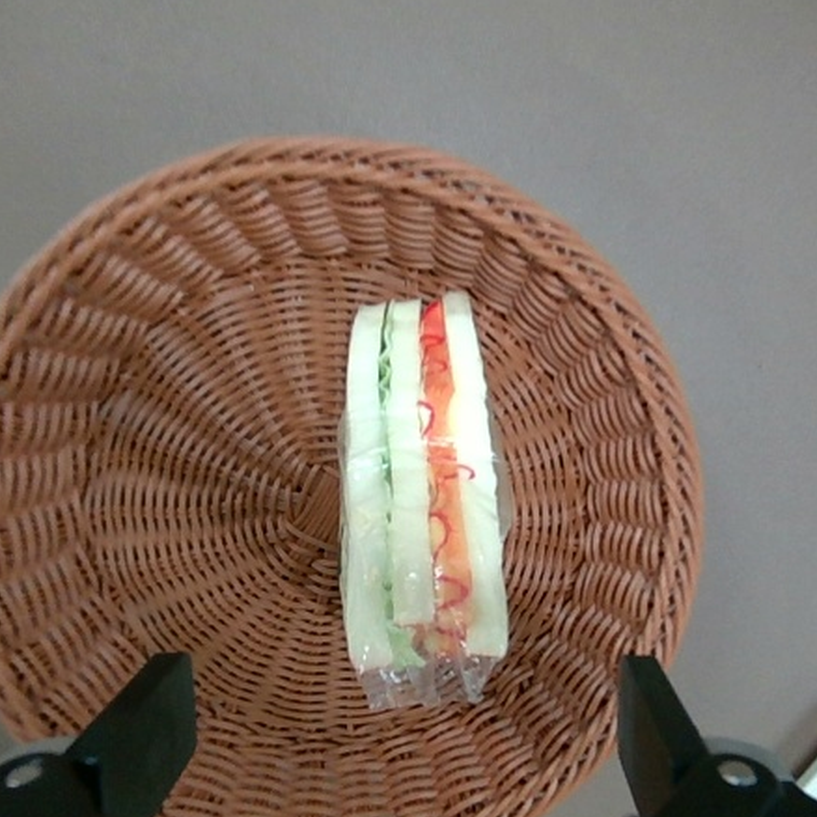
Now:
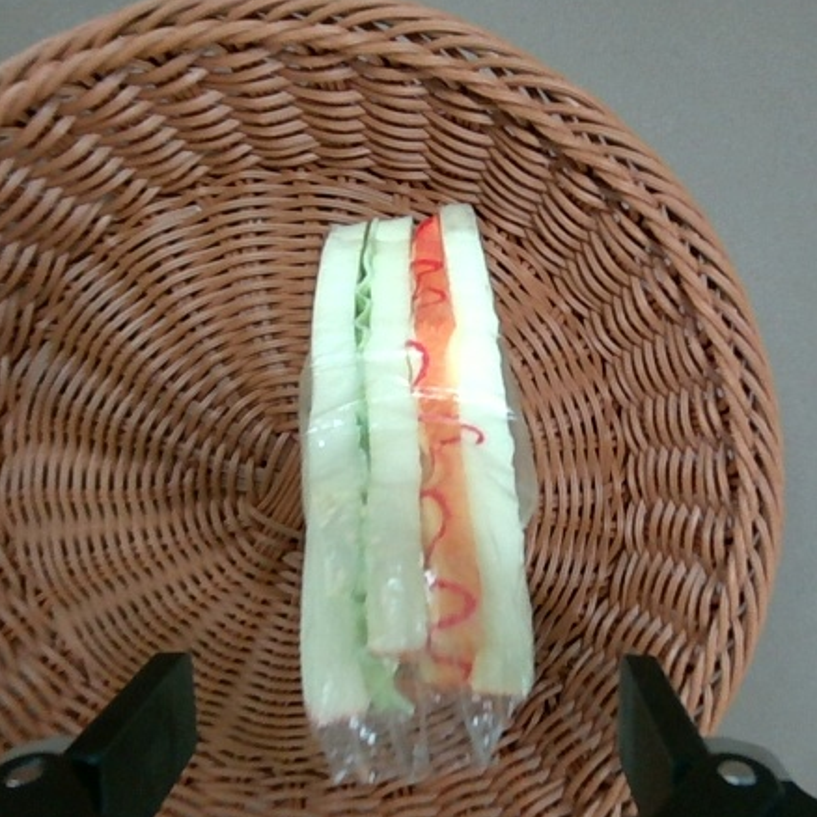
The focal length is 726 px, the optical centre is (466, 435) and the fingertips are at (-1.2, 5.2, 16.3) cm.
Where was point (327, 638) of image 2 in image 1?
[366, 614]
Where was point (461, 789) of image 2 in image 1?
[451, 753]
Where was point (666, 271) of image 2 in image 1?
[614, 347]
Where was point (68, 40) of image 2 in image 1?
[168, 172]
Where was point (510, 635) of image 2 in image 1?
[492, 613]
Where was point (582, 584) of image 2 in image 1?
[551, 589]
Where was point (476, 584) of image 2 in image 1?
[468, 578]
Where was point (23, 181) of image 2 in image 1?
[125, 271]
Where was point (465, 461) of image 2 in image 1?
[461, 492]
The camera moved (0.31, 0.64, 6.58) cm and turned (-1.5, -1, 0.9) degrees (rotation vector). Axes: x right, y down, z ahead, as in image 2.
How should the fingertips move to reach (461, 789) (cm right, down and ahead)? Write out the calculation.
Match in image 1: (451, 753)
Lens distortion: small
Corrected for the turn = (451, 753) rotated by (1.5, 1, -0.9) degrees = (469, 731)
Shift in y = 731 − 789 = -58 px
Pixels from centre = 731 − 435 = 296 px
Depth = (focal length × move down − pixels from centre × move ahead) / shift = (726 × 0.64 − 296 × 6.58) / (-58) = (464.64 − 1947.68) / (-58) = -1483.04 / (-58) = 25.6 cm
Right of the camera ≈ -0.2 cm
Down from the camera ≈ 12.6 cm
Offset = (right, down, depth) − fingertips = (-0.2, 12.6, 25.6) − (-1.2, 5.2, 16.3) = (1.0, 7.4, 9.3) cm
Between the fingers? no
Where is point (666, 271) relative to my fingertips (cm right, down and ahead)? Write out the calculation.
Match in image 1: (614, 347)
Lens distortion: small
Corrected for the turn = (614, 347) rotated by (1.5, 1, -0.9) degrees = (626, 325)
Shift in y = 325 − 271 = 54 px
Pixels from centre = 325 − 435 = -110 px
Depth = (focal length × move down − pixels from centre × move ahead) / shift = (726 × 0.64 − (-110) × 6.58) / 54 = (464.64 − (-723.8)) / 54 = 1188.44 / 54 = 22.0 cm
Right of the camera = (x − centre x) × depth / focal length = (666 − 466) × 22.0 / 726 = 6.1 cm
Down from the camera = (y − centre y) × depth / focal length = (271 − 435) × 22.0 / 726 = -5.0 cm
Offset = (right, down, depth) − fingertips = (6.1, -5.0, 22.0) − (-1.2, 5.2, 16.3) = (7.3, -10.2, 5.7) cm
Between the fingers? no
